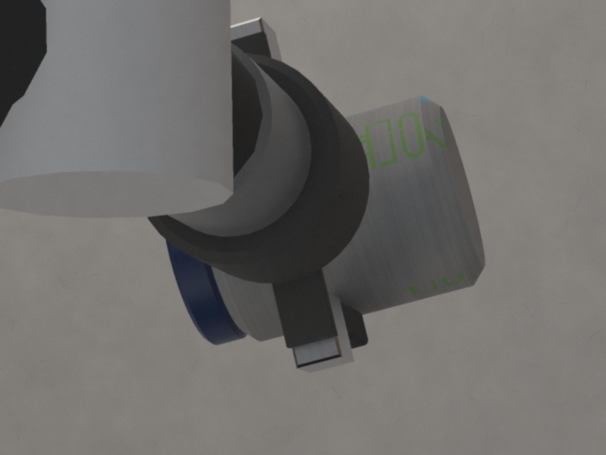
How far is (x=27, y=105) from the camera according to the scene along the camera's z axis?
0.448m

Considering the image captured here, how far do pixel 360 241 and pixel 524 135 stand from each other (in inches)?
40.28

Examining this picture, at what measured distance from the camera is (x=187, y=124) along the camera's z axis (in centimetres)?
45.2

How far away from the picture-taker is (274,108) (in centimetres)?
54.7

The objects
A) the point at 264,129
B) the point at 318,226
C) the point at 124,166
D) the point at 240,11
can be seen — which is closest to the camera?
the point at 124,166

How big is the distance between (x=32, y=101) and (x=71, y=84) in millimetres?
11

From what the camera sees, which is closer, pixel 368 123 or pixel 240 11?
pixel 368 123

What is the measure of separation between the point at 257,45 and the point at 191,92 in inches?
8.67

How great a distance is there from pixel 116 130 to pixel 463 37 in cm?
131.0

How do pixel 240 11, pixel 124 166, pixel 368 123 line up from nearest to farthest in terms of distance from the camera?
pixel 124 166, pixel 368 123, pixel 240 11

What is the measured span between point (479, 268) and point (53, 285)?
3.281ft

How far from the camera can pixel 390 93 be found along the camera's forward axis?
172.0 cm

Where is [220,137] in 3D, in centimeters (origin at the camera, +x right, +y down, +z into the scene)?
(-2.0, -2.2, 46.2)

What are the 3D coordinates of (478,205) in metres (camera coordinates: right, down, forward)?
(0.159, -0.020, 1.703)

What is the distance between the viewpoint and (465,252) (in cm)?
71.6

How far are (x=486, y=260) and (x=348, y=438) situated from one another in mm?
202

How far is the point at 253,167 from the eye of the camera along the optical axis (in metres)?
0.541

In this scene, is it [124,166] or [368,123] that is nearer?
[124,166]

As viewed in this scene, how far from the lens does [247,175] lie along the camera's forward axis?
0.541 m

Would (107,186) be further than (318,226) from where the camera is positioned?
No

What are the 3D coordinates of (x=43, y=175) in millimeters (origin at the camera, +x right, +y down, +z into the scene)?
(-61, -12, 445)

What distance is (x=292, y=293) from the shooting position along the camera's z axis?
0.656 m

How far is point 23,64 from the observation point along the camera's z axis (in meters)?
0.447
